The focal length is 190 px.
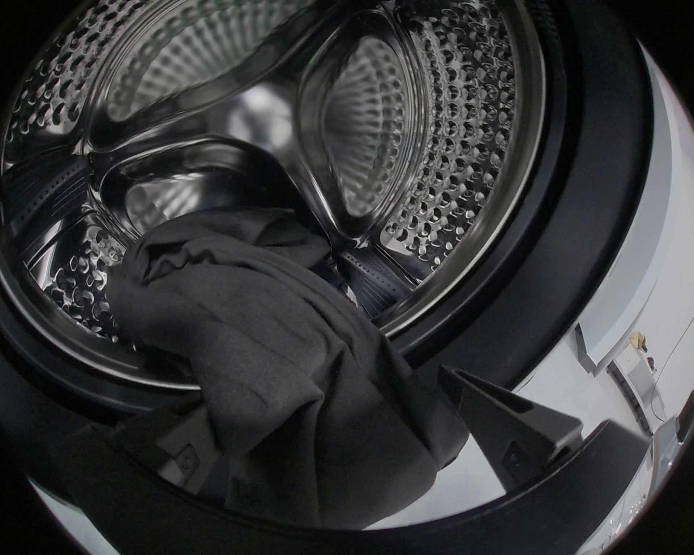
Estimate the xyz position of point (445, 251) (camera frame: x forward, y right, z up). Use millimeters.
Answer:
(248, 141, 36)

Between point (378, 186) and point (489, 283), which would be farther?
point (378, 186)

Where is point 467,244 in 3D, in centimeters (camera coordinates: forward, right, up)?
(12.5, 9.1, 2.4)

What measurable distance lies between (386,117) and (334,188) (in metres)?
0.153

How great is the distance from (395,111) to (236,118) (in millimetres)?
232

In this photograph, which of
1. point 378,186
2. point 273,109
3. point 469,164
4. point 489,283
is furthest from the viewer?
point 378,186

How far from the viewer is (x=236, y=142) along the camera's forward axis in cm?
16.7

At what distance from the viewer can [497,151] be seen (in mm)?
169

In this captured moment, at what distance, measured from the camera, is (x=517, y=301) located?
91 mm

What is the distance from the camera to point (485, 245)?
110 millimetres

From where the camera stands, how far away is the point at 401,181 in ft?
0.981

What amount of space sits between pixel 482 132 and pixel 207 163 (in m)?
0.349

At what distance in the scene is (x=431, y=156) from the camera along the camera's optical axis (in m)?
0.250

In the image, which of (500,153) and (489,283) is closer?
(489,283)

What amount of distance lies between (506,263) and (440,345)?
2.71 inches

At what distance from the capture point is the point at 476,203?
8.24 inches

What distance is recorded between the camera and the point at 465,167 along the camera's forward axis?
0.211 metres

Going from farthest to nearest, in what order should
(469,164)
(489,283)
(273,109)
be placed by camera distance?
(469,164)
(273,109)
(489,283)

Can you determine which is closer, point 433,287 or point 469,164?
point 433,287

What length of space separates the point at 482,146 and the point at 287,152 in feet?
0.831

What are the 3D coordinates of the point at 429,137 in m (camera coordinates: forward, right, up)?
(0.240, 0.131, 0.221)

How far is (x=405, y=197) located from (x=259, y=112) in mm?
248

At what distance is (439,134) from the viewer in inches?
8.88
